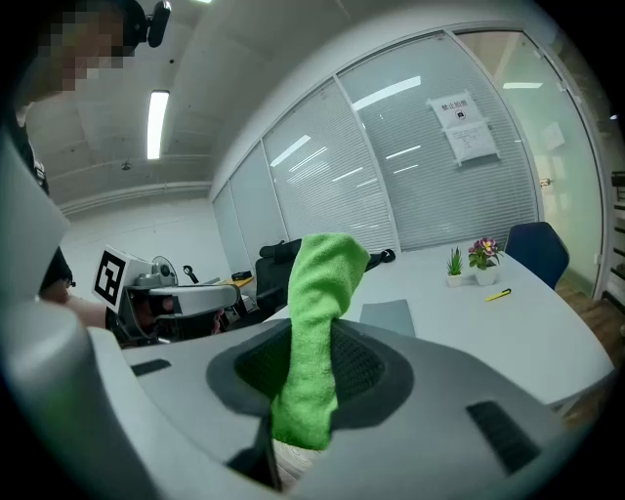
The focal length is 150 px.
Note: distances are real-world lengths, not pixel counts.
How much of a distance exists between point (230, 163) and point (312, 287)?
274.1cm

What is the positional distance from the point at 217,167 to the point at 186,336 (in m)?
3.283

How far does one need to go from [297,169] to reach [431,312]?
148.5cm

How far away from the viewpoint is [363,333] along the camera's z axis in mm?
73

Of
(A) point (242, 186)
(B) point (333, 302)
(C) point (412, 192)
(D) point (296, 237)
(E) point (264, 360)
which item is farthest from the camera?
(A) point (242, 186)

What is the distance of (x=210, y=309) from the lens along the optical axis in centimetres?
12.9

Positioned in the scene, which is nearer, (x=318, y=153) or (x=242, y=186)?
(x=318, y=153)

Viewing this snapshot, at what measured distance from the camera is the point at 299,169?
1.346 meters

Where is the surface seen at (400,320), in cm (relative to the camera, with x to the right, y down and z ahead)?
(23.8, 20.0, 34.0)

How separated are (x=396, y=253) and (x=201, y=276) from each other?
3.415 metres

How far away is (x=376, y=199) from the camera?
1.012 m

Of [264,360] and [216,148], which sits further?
[216,148]

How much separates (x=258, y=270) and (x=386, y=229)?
130.0 centimetres

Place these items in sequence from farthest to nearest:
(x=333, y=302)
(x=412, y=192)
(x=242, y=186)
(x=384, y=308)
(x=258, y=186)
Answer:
1. (x=242, y=186)
2. (x=258, y=186)
3. (x=412, y=192)
4. (x=384, y=308)
5. (x=333, y=302)

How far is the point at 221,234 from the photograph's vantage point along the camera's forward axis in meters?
2.936

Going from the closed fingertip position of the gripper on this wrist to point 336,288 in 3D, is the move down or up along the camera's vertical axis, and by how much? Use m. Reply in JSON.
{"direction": "up", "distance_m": 0.022}

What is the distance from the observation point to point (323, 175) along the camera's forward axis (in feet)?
3.979

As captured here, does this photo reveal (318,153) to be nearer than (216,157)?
Yes

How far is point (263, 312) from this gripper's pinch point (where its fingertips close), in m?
1.310

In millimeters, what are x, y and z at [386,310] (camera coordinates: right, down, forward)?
(228, 196, 410)

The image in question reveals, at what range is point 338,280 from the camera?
108mm

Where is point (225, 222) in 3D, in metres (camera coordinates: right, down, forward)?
(-1.738, -0.493, 2.651)

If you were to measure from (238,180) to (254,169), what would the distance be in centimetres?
47.6

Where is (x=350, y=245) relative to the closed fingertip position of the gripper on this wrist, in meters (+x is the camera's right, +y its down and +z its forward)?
(0.037, -0.054, 0.011)

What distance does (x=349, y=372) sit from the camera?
68 mm

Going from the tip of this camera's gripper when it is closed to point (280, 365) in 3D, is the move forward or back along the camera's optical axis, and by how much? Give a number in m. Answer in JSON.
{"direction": "back", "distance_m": 0.027}

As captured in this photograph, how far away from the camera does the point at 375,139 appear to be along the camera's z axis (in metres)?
0.889
